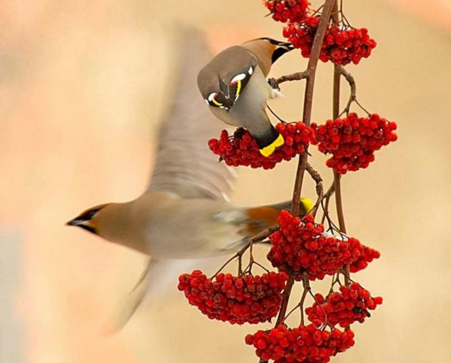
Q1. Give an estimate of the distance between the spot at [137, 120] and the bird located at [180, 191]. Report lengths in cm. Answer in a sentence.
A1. Going straight from the spot at [137, 120] to the bird located at [180, 191] covers 9.5 cm.

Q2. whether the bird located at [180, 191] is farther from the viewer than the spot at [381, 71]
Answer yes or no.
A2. No

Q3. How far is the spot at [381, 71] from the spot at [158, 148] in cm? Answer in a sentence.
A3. The direct distance between the spot at [381, 71] and the spot at [158, 148] works out to 29.8 cm.

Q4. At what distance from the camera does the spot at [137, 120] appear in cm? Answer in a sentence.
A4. From the lens, the spot at [137, 120] is about 83.9 cm away.

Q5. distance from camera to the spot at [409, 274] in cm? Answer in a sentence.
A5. The camera is separated from the spot at [409, 274] by 96.4 cm.

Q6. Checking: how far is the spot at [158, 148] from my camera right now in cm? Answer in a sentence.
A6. The spot at [158, 148] is at a depth of 76.1 cm.

